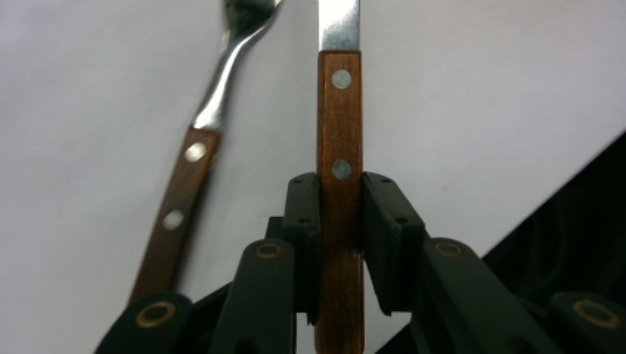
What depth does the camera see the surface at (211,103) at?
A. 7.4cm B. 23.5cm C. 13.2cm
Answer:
C
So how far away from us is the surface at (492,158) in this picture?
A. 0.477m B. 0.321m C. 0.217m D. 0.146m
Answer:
D
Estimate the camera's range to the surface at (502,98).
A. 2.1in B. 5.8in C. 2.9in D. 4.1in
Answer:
B
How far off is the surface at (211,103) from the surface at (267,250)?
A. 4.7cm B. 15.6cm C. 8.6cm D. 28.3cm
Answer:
C
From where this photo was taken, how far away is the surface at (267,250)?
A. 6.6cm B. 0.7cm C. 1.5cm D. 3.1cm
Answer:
A
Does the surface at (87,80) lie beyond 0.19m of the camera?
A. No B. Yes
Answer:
A
